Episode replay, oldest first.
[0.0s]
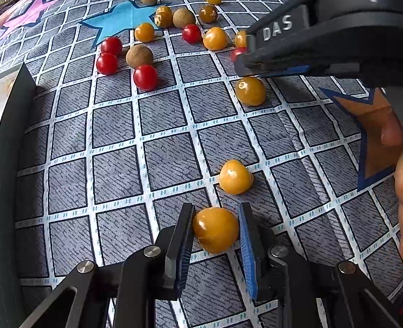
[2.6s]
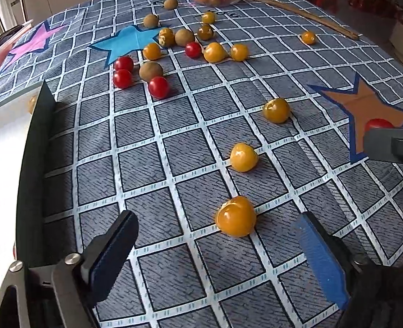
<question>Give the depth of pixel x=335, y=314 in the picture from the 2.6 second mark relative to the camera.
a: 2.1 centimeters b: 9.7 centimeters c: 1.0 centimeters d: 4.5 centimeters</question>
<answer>b: 9.7 centimeters</answer>
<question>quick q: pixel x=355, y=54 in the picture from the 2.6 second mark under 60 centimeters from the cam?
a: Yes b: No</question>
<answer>a: Yes</answer>
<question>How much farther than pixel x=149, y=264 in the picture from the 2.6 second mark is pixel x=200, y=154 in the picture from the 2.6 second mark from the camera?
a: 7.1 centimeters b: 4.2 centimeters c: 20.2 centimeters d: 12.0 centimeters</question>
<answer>b: 4.2 centimeters</answer>
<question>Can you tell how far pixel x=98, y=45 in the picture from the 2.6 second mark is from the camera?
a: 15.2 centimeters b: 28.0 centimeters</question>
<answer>b: 28.0 centimeters</answer>
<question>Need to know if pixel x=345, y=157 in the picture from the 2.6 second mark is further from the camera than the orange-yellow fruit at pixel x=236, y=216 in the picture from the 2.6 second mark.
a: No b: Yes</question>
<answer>b: Yes</answer>
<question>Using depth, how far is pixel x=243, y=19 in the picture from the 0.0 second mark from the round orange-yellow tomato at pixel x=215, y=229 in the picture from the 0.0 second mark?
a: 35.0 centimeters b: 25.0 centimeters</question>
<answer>b: 25.0 centimeters</answer>
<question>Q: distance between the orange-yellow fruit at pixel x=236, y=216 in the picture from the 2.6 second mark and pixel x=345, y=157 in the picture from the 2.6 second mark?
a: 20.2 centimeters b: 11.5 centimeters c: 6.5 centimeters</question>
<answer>b: 11.5 centimeters</answer>
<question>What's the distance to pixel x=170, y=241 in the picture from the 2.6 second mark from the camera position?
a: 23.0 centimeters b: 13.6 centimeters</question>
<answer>b: 13.6 centimeters</answer>
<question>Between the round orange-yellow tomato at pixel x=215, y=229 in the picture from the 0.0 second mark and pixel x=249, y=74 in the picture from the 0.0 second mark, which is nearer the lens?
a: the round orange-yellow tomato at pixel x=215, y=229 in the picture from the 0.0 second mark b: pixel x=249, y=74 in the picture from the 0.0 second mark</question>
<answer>a: the round orange-yellow tomato at pixel x=215, y=229 in the picture from the 0.0 second mark</answer>
